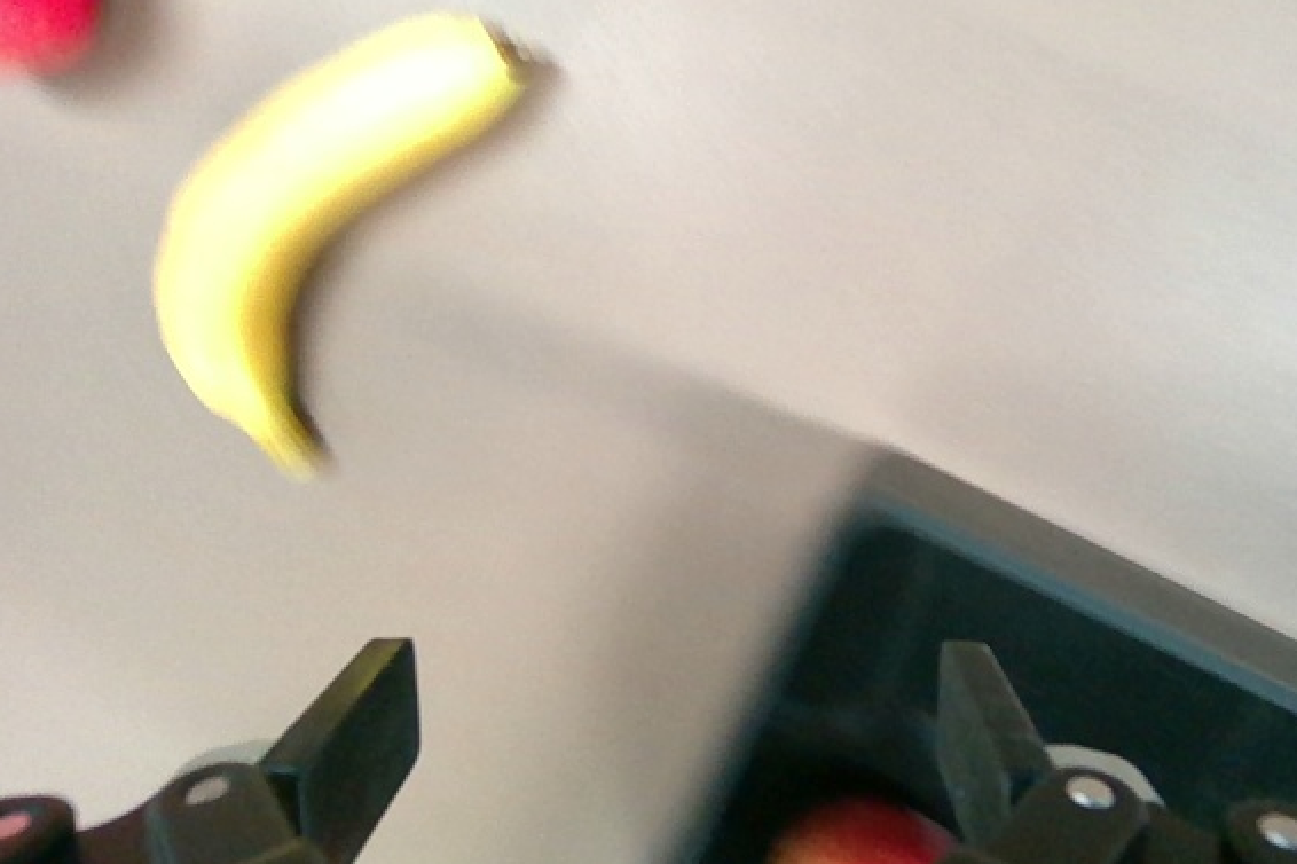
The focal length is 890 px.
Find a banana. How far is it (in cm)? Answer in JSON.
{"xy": [376, 113], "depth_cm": 30.1}
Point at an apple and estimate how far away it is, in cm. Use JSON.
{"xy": [855, 846], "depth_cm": 29.9}
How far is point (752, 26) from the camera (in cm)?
30.9
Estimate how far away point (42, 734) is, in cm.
40.8
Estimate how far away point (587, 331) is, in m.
0.335
